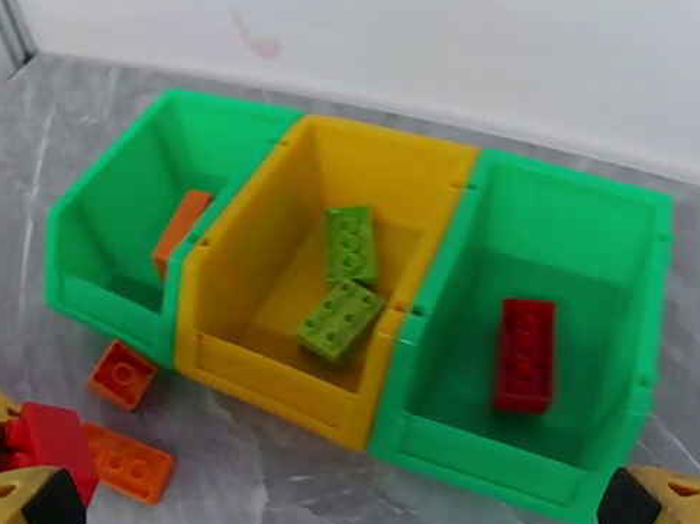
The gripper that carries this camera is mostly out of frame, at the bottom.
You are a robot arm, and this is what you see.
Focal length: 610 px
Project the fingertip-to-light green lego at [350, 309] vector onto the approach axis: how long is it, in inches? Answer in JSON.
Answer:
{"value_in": 9.1}
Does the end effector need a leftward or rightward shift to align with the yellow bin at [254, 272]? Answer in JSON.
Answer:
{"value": "left"}
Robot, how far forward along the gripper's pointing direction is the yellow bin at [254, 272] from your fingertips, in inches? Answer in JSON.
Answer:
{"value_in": 10.1}
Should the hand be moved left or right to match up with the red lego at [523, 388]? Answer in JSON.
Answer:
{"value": "right"}
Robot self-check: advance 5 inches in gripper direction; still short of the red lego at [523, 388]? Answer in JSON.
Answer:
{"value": true}
